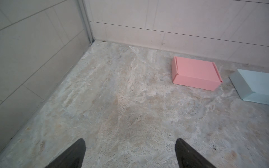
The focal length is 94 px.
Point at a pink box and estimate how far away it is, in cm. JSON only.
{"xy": [194, 73], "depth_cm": 33.9}
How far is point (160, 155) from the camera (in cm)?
23.6
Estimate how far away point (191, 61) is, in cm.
37.7
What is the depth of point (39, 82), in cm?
34.7
